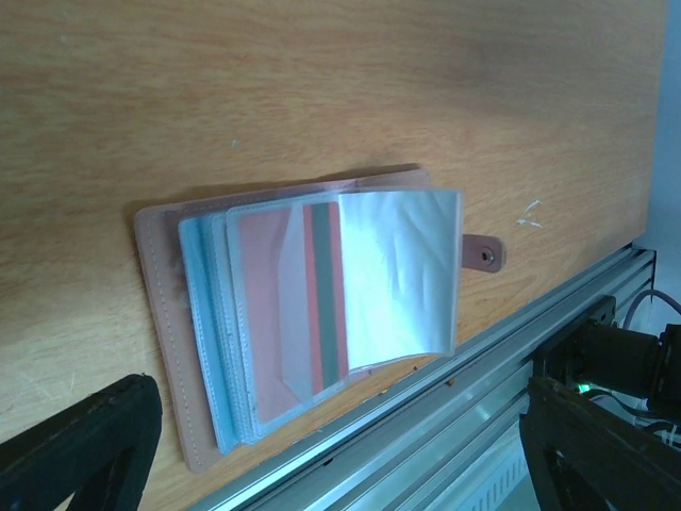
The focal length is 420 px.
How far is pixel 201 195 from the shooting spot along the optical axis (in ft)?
0.51

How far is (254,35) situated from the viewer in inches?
6.40

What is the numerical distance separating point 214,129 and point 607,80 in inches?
17.02

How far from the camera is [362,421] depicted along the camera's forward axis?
0.831 feet

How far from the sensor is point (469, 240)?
0.791 ft

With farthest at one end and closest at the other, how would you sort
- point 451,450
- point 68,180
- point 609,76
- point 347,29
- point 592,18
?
point 609,76 > point 592,18 > point 451,450 > point 347,29 > point 68,180

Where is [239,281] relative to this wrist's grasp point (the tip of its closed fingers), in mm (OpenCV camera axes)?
(-36, -23, 56)

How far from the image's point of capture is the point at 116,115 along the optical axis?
0.441 feet

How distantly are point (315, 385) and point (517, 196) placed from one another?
0.743 ft

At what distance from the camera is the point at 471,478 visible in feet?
1.04

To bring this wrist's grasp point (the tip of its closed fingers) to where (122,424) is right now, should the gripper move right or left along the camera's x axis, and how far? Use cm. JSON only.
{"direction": "left", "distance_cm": 4.2}

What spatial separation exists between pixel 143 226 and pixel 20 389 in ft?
0.20

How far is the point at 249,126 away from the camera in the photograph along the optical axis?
166 mm

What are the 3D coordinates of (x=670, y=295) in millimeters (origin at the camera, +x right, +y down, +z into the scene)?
(513, 66, 634)

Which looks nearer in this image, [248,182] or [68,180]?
[68,180]

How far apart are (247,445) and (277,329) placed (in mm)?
62

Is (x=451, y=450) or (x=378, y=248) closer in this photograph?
(x=378, y=248)

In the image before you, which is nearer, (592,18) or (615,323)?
(592,18)

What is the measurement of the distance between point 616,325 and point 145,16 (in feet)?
1.83

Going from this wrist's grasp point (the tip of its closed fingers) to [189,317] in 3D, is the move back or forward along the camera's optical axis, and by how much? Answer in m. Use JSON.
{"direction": "forward", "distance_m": 0.058}

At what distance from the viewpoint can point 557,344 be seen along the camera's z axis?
0.38 m

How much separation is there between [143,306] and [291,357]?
0.06 metres

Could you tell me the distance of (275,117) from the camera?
0.17m

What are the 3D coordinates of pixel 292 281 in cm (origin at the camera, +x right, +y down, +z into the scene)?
(-1.8, 1.2, 16.7)

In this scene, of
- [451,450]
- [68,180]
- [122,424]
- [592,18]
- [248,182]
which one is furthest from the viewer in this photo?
[592,18]

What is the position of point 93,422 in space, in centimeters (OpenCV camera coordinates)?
(-4.2, 2.9, 7.1)

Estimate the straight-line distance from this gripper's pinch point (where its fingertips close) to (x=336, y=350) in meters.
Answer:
0.10
